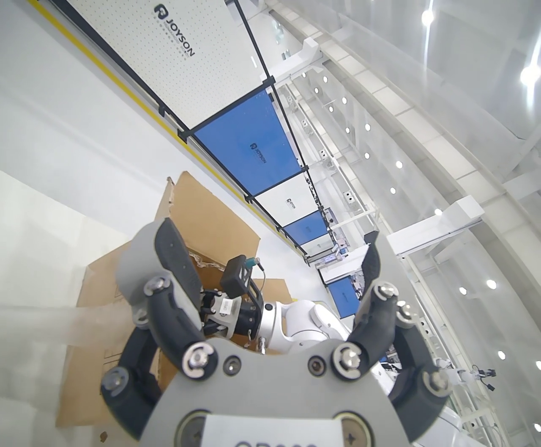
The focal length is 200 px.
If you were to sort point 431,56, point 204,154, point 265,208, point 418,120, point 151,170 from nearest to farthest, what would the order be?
point 151,170 → point 204,154 → point 265,208 → point 431,56 → point 418,120

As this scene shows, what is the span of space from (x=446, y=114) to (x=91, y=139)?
24.905 feet

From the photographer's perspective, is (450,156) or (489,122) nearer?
(489,122)

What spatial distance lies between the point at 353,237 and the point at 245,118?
5890 mm

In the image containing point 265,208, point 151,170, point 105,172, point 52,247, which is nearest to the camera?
point 52,247

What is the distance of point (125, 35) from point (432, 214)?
309.74 inches

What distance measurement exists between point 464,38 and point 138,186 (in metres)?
6.89

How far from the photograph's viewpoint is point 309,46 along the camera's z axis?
6803 millimetres

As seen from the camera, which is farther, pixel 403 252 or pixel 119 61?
pixel 403 252

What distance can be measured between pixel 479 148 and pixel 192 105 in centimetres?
694.0

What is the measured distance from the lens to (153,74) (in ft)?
5.59

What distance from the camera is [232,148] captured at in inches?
101.41

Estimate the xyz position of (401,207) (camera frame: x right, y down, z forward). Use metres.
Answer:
(4.472, -0.565, 7.050)

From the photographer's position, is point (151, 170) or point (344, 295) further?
point (344, 295)

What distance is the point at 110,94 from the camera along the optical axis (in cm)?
143.7

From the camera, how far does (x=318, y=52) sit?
697.3 cm

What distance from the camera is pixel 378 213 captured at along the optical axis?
7118 millimetres

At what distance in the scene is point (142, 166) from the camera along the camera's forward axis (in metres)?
1.46

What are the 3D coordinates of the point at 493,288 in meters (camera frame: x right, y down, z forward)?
(6.416, 1.921, 5.390)

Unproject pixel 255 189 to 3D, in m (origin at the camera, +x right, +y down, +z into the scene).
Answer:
(-0.327, -0.560, 3.346)

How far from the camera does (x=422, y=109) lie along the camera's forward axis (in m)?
5.87

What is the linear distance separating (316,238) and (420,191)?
12.728 ft

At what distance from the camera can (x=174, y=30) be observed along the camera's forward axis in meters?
1.50
